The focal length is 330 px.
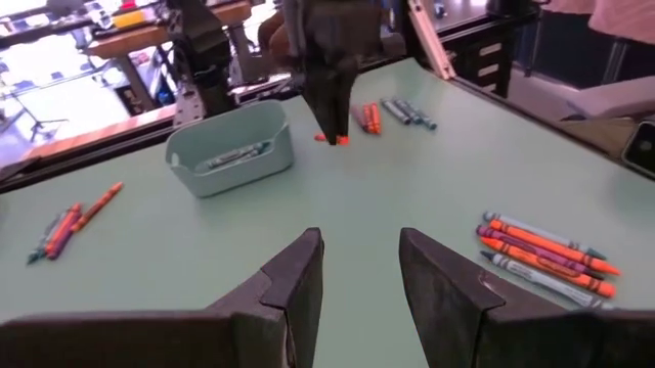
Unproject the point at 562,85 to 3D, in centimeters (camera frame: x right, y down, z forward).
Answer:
(143.9, -63.4, 203.8)

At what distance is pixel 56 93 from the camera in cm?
305.0

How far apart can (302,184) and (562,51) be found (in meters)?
2.237

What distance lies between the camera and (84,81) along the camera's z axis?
307.3 cm

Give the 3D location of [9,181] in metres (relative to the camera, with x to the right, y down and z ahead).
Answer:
(-0.533, -0.010, 0.545)

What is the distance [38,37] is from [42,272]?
3.516 m

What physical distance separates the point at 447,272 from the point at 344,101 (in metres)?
0.297

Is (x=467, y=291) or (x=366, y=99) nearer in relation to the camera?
(x=467, y=291)

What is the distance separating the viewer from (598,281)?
9.17 inches

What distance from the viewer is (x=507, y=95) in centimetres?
74.1

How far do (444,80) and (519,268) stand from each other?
0.386 meters

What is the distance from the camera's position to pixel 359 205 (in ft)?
1.168

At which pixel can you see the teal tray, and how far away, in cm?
[230, 148], 48.5 cm

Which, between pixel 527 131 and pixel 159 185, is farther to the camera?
pixel 159 185

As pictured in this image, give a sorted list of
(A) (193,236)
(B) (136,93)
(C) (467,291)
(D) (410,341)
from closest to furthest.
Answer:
1. (C) (467,291)
2. (D) (410,341)
3. (A) (193,236)
4. (B) (136,93)

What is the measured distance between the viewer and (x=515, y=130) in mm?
405

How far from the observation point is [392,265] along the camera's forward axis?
290 millimetres

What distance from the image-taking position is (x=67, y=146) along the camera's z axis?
2.034ft
